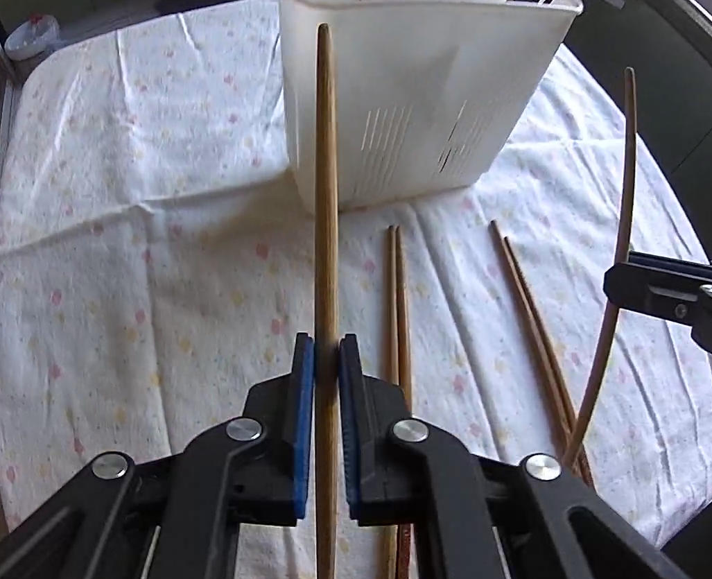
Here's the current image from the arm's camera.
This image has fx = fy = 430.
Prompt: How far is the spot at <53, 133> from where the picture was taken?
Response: 0.274 meters

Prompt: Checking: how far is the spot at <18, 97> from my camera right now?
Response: 1.142 meters

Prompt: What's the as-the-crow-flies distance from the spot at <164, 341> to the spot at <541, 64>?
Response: 0.259 meters

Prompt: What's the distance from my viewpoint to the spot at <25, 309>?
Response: 0.223 meters

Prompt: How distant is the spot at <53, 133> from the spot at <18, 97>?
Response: 1.486 meters

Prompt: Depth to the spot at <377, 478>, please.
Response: 0.073 meters

